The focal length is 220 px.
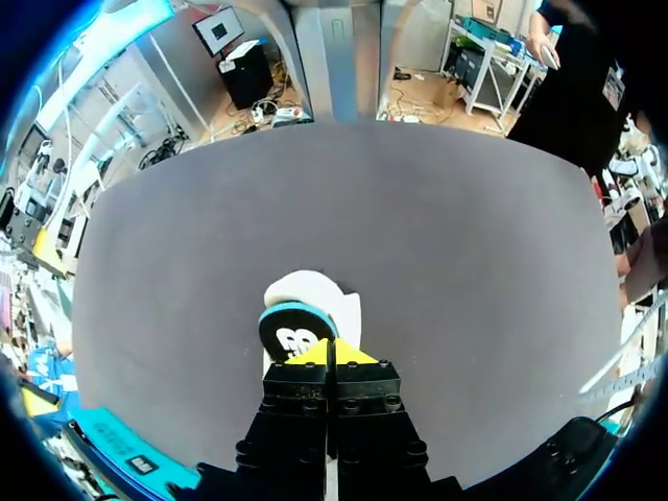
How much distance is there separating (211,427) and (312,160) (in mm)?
446

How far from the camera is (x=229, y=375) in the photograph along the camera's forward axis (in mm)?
239

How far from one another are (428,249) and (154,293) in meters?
0.437

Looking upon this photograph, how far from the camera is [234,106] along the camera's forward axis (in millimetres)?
1632

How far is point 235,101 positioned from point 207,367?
6.949 feet

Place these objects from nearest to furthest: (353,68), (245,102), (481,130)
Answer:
(353,68), (481,130), (245,102)

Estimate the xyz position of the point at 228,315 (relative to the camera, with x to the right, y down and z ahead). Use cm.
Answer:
(-14.0, 8.1, 26.5)

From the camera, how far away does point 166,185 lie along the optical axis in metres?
0.362

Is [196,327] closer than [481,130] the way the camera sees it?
Yes

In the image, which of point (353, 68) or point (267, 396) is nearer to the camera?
point (267, 396)

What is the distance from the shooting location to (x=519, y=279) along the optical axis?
23.8 cm

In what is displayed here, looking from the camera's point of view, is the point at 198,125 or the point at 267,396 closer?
the point at 267,396

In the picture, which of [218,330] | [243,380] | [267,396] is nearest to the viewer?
[267,396]

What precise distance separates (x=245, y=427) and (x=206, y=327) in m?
0.152

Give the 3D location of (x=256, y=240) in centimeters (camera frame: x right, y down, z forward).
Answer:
(-10.6, -2.1, 29.5)

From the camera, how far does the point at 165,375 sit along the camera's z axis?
24.1cm

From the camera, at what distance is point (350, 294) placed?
0.256m

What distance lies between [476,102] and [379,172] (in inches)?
73.67

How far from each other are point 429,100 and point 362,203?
183.3cm

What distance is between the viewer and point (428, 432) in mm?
192

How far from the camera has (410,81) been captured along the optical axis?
1507 mm

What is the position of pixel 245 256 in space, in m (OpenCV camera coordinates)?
(-0.120, 0.001, 0.289)

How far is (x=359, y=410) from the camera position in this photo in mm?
62
